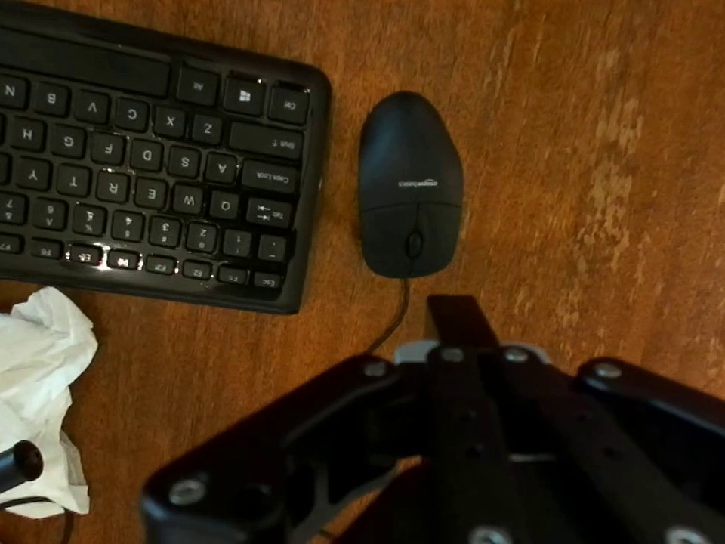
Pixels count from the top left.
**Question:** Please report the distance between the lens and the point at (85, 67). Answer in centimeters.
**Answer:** 27.1 centimeters

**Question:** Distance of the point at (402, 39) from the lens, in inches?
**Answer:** 12.4 inches

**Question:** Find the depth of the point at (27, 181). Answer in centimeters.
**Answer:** 27.2 centimeters

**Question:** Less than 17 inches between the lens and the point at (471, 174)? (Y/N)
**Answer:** Y

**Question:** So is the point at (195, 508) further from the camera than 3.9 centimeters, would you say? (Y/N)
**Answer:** Y

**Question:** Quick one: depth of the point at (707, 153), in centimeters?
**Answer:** 36.5 centimeters

